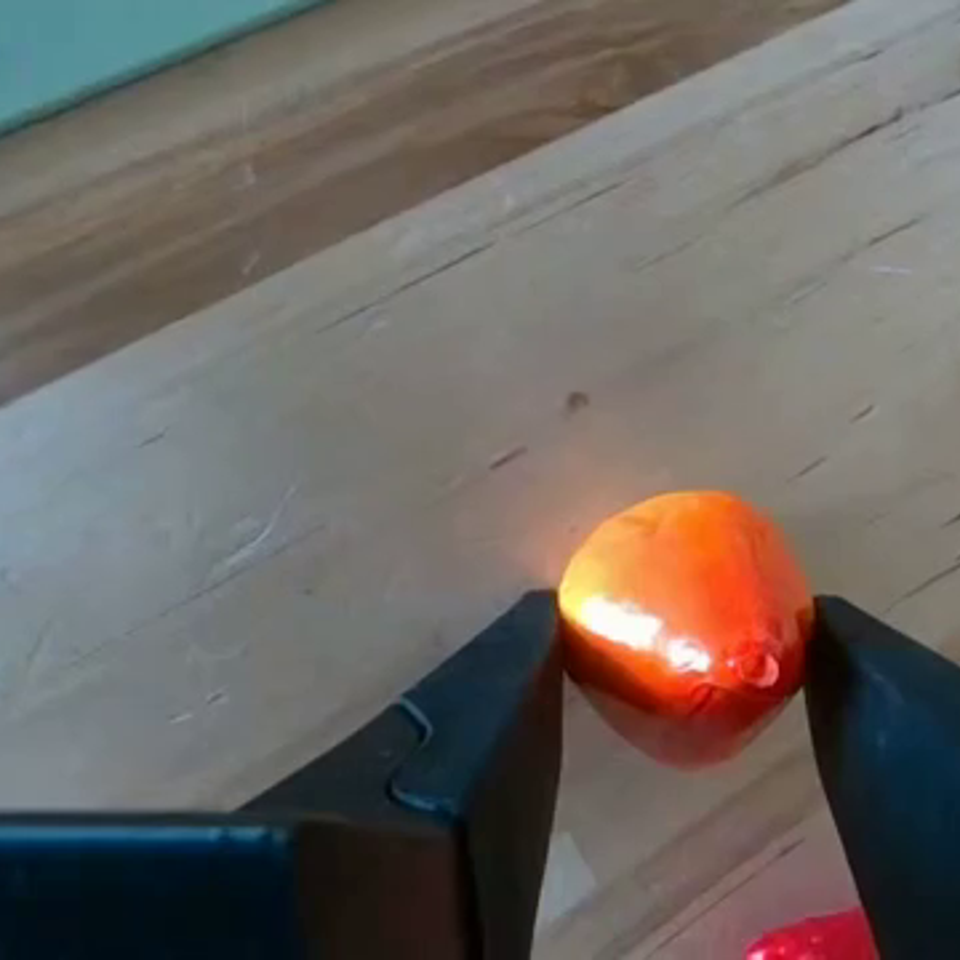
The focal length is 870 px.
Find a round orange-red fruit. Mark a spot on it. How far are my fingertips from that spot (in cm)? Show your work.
Where the fingertips would meet: pixel (677, 638), depth ~ 11.0 cm
Round orange-red fruit: pixel (684, 596), depth ~ 9.0 cm
Forward = object depth - fingertip depth = 9.0 - 11.0 = -2.0 cm
Right of the fingertips ~ -0.1 cm
Down from the fingertips ~ -0.8 cm
Total distance = sqrt(forward**2 + right**2 + down**2) = sqrt((-2.0)**2 + (-0.1)**2 + (-0.8)**2) = 2.2 cm
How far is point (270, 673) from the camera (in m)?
0.101
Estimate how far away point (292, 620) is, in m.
0.101
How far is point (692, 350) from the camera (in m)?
0.114
